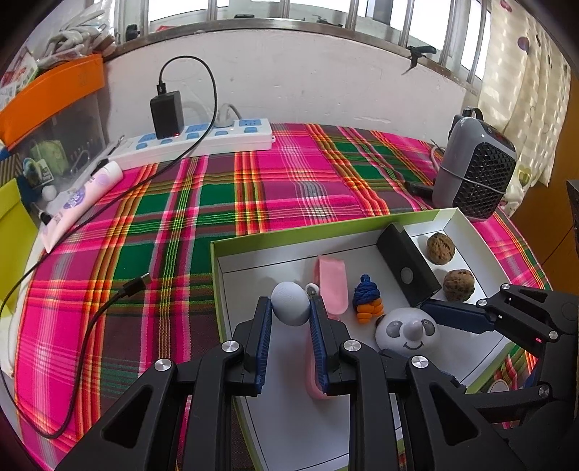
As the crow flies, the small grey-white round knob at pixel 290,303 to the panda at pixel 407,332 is 77 mm.
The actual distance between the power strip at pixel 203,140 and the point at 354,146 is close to 235 mm.
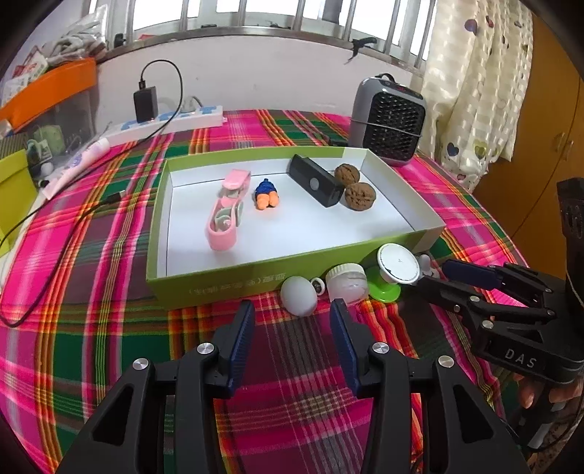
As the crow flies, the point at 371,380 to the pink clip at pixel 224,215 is 150 mm.
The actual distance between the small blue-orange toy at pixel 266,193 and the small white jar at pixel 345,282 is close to 111 mm.
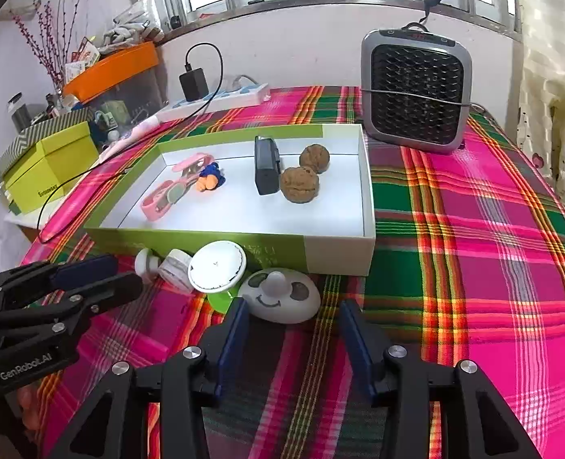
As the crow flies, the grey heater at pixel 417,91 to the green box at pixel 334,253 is 188 mm.
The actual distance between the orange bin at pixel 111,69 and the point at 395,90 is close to 578 mm.
